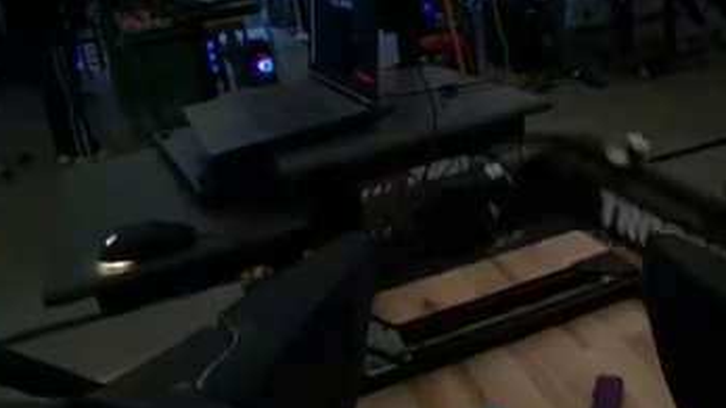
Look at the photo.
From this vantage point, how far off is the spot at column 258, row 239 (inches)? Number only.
37.6
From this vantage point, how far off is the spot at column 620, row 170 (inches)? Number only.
14.5
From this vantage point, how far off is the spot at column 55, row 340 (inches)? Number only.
106.0
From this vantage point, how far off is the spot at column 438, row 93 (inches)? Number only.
46.3
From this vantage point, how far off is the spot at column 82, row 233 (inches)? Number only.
42.5
